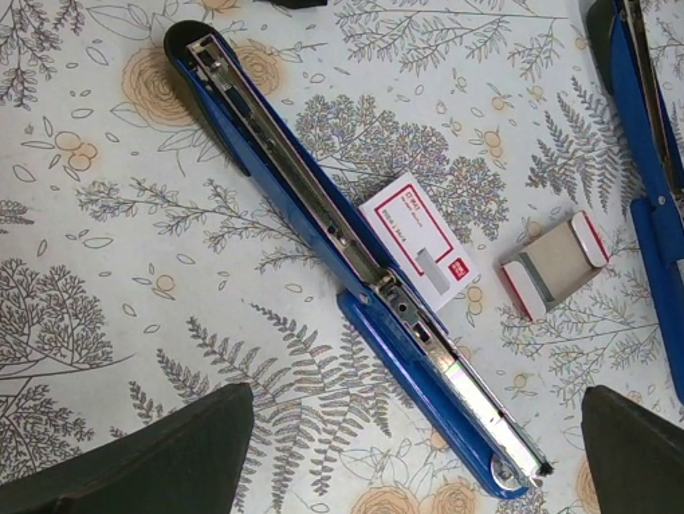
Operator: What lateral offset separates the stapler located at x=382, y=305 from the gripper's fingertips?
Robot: Left: 1.9cm
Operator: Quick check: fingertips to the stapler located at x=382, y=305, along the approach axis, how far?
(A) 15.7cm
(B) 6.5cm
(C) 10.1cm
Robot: (C) 10.1cm
